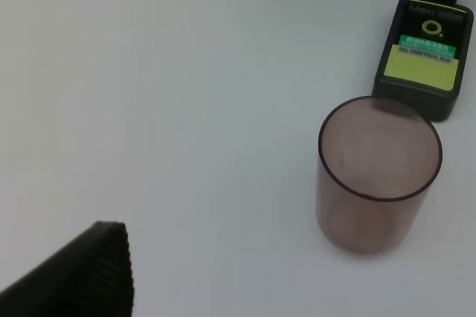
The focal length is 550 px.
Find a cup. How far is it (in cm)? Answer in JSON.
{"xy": [380, 150], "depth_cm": 36.1}
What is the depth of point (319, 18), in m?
0.509
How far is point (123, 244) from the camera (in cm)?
11.8
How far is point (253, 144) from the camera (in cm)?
42.8
